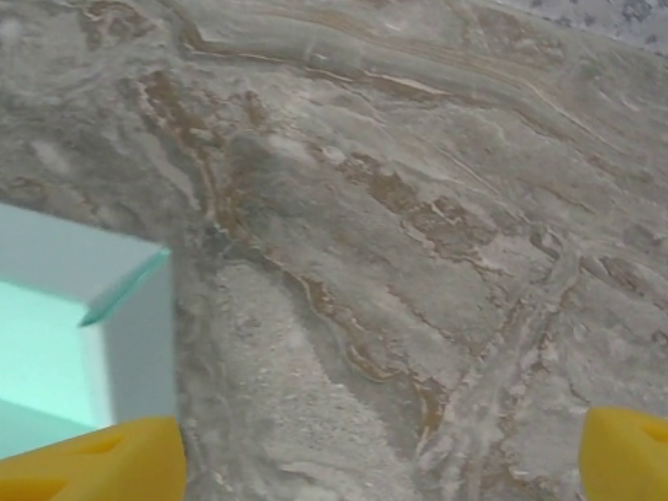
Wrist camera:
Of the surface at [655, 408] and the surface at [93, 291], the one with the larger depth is the surface at [655, 408].
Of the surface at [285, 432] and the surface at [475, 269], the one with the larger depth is the surface at [475, 269].
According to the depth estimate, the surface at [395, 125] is 16.8 inches from the camera.
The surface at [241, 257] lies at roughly 14.7 inches from the camera.
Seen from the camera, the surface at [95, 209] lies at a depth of 14.7 inches.
